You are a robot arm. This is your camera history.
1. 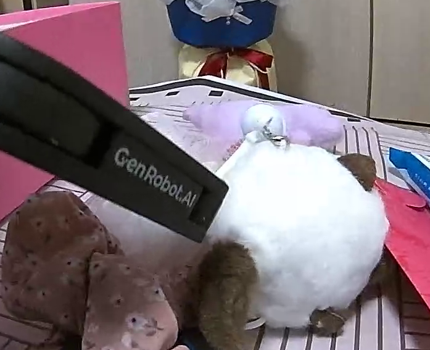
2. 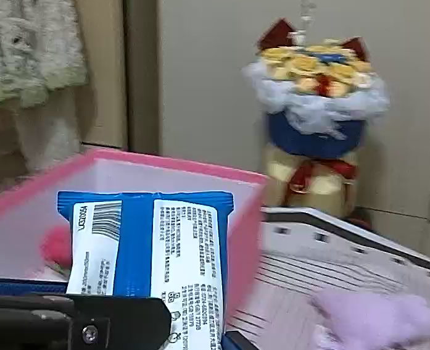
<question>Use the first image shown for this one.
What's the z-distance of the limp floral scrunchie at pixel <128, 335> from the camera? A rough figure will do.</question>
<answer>~0.11 metres</answer>
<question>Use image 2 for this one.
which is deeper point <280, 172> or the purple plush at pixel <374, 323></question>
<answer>point <280, 172></answer>
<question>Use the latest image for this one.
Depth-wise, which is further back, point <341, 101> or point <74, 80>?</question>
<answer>point <74, 80></answer>
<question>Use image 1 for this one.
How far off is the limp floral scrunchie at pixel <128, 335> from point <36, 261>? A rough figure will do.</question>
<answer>~0.04 metres</answer>
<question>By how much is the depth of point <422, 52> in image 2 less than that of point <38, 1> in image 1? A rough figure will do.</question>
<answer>0.23 metres</answer>
